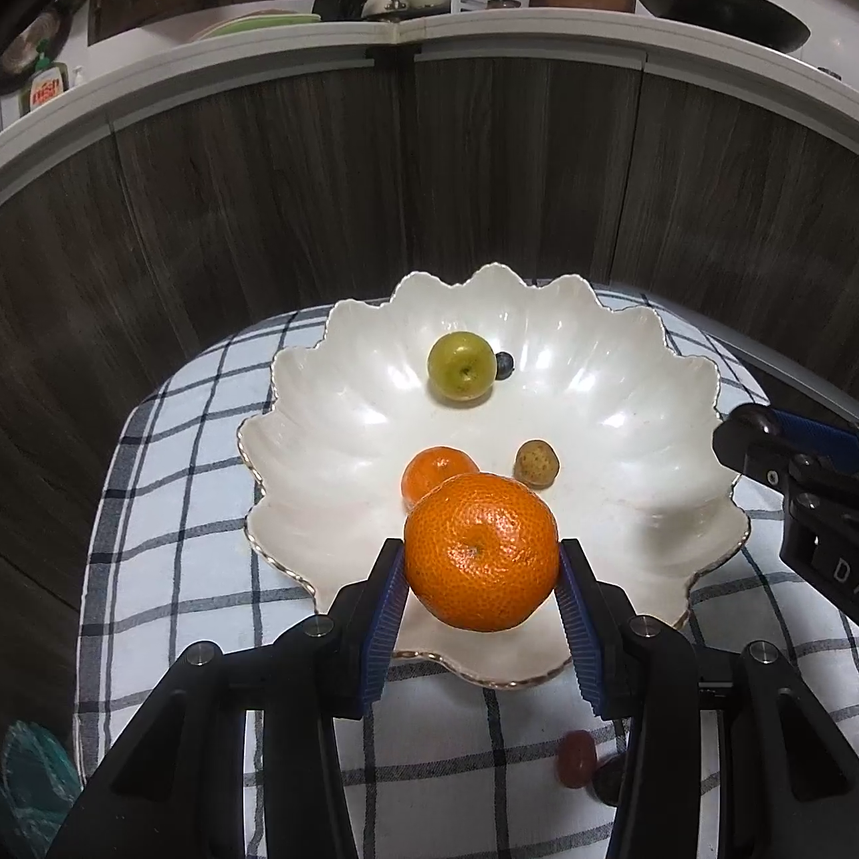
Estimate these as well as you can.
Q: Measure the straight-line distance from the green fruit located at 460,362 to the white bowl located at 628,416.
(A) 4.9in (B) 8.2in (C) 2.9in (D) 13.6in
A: A
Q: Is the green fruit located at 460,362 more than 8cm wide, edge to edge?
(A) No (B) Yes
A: A
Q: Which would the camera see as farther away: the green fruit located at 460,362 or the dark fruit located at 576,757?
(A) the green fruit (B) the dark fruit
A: A
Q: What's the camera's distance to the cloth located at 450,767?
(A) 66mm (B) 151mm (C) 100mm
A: B
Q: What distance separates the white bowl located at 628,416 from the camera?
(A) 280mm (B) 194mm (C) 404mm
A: A
